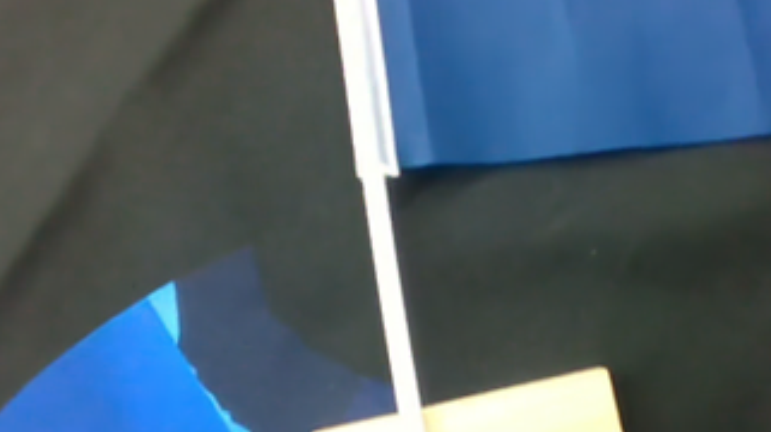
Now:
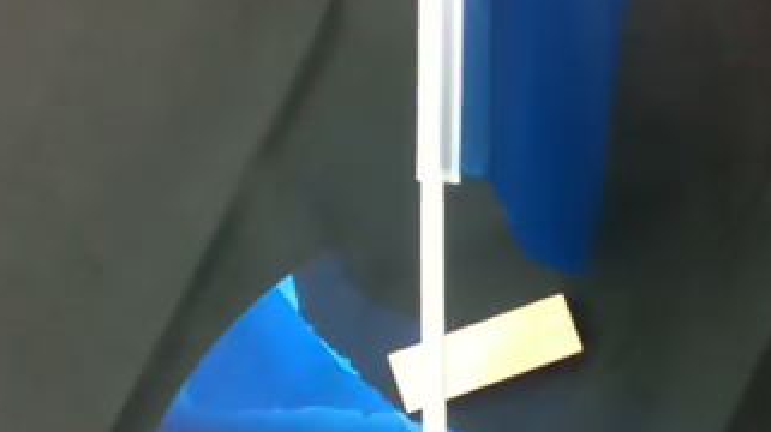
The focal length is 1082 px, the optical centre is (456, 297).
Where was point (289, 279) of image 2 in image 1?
[169, 290]
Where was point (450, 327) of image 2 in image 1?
[426, 398]
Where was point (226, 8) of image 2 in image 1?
out of view
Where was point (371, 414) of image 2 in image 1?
out of view
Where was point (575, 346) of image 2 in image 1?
out of view
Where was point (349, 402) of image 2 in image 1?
out of view
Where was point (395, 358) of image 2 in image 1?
out of view
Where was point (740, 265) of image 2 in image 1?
out of view
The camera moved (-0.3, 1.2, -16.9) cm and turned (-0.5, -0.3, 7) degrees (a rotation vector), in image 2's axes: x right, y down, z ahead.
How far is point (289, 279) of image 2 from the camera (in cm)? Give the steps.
Match in image 1: (169, 290)
Lens distortion: small
Corrected for the turn = (169, 290) rotated by (0.5, 0.3, -7) degrees = (176, 315)
Shift in x = 176 − 289 = -113 px
Pixels from centre = 176 − 456 = -280 px
Depth = (focal length × move right − pixels from centre × move ahead) / shift = (1082 × (-0.3) − (-280) × (-16.9)) / (-113) = (-324.6 − 4732) / (-113) = -5056.6 / (-113) = 44.7 cm
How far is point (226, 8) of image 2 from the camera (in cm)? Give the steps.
Match in image 1: out of view, so can't triangulate
Depth by eye ≈ 44.4 cm
